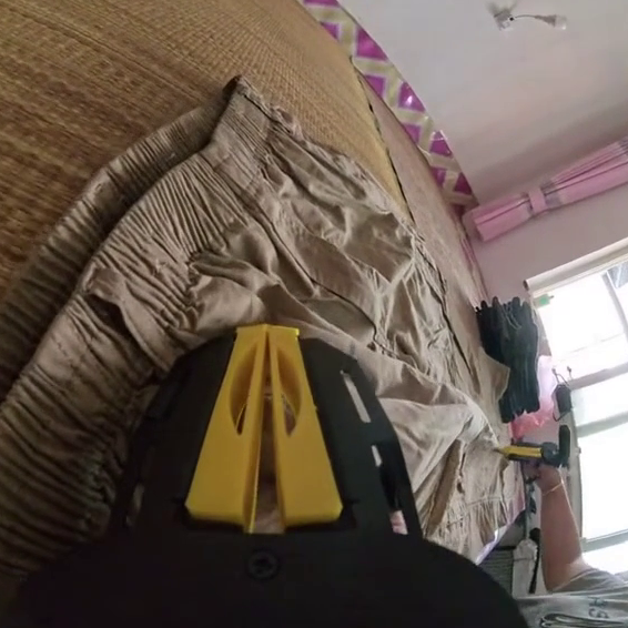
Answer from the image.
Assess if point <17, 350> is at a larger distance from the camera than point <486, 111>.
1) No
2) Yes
1

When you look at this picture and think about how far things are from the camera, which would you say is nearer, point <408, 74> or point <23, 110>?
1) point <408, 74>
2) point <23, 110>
2

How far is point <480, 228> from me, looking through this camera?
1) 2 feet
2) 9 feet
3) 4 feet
2

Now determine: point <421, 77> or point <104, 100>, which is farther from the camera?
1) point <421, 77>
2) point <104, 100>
1

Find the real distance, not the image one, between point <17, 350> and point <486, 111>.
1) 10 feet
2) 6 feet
1

